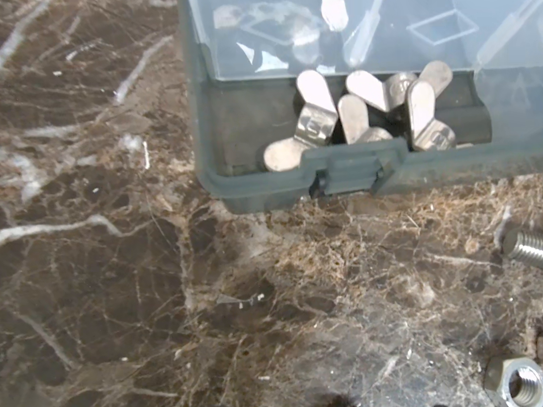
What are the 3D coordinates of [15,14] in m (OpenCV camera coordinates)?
(-0.114, -0.080, 0.185)

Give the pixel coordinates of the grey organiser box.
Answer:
(529, 158)

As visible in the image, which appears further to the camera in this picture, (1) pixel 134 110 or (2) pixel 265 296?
(1) pixel 134 110

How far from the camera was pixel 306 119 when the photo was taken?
6.10 inches

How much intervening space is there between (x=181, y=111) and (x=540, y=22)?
6.51 inches

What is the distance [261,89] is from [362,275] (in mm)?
99

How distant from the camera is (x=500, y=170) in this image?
0.144 m

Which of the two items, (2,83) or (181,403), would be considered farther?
(2,83)

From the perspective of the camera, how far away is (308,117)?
15.5cm

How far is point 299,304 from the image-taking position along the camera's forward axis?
152 millimetres

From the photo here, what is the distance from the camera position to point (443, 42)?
15.9cm

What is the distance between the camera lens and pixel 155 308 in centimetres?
15.1

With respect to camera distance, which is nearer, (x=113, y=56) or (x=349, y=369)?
(x=349, y=369)

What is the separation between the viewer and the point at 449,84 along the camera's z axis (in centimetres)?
18.0

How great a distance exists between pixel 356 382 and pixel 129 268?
0.359ft

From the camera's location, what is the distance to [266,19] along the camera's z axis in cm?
14.1

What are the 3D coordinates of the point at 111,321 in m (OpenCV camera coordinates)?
(-0.064, 0.046, 0.149)

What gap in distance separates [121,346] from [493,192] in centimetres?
19.3
